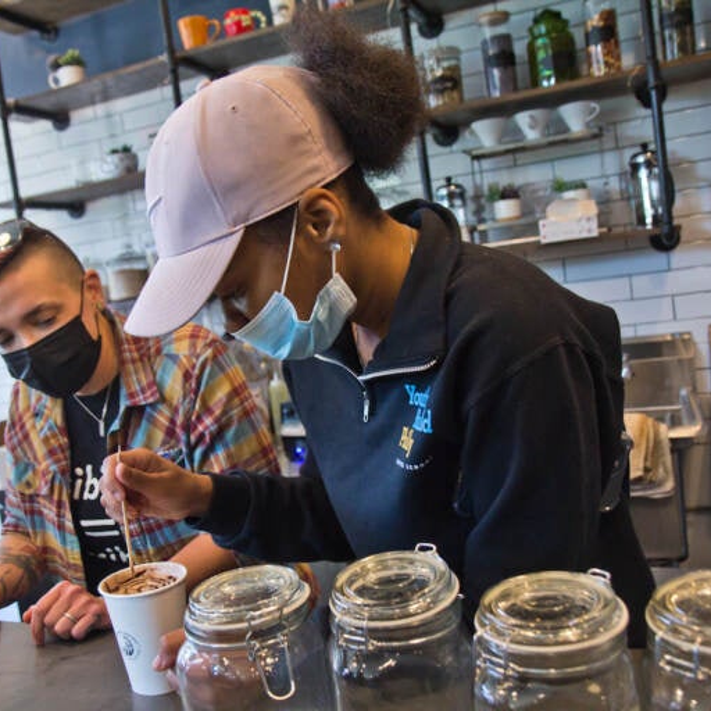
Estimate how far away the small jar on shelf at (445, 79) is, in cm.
336.9
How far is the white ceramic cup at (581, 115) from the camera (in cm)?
318.2
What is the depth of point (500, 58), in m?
3.314
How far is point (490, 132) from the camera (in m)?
3.328
